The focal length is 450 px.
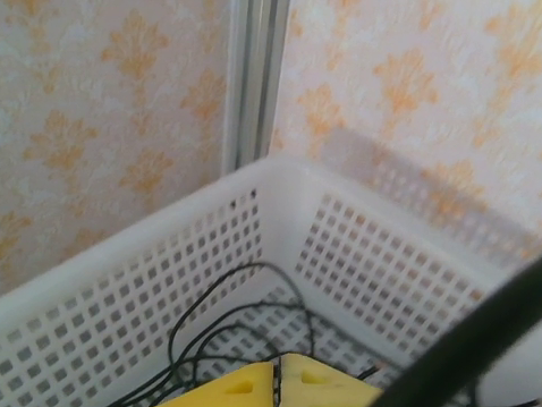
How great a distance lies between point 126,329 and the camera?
28.4 centimetres

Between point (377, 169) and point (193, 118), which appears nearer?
point (377, 169)

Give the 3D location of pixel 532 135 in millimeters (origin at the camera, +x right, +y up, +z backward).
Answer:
(177, 46, -298)

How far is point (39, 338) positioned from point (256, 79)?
296 mm

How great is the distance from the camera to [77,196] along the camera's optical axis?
39.1 cm

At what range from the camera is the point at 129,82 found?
1.202 ft

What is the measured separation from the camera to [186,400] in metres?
0.072

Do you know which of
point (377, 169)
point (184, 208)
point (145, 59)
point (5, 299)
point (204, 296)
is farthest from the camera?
point (377, 169)

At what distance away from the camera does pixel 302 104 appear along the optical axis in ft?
1.441

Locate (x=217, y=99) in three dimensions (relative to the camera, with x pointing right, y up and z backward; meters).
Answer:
(-0.053, 0.104, -0.448)

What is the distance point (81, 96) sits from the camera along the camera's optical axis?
0.342 metres

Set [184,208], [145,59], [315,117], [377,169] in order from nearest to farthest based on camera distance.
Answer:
[184,208]
[145,59]
[377,169]
[315,117]

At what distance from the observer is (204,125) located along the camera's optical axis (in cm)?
45.5

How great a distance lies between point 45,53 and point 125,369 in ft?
0.719

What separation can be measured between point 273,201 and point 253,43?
160 millimetres

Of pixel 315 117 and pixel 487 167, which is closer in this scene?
pixel 487 167

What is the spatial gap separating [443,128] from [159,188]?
0.276 meters

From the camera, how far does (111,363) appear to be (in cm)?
28.3

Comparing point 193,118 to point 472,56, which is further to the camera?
point 193,118

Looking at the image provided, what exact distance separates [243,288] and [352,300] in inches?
3.45

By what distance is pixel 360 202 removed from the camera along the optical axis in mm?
325

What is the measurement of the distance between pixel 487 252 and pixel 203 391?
336mm

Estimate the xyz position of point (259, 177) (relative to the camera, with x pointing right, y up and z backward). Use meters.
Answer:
(-0.009, 0.019, -0.333)
